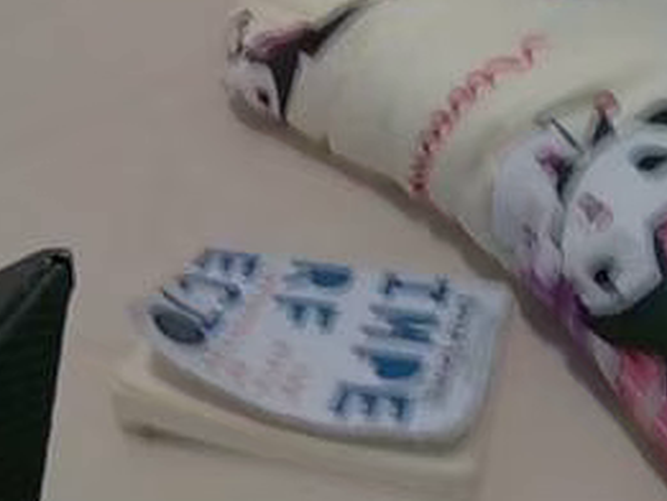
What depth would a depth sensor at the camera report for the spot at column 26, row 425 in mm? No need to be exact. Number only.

94

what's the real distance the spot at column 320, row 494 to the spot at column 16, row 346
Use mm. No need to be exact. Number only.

484

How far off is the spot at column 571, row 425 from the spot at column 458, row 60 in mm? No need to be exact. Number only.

231

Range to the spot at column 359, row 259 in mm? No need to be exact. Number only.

685

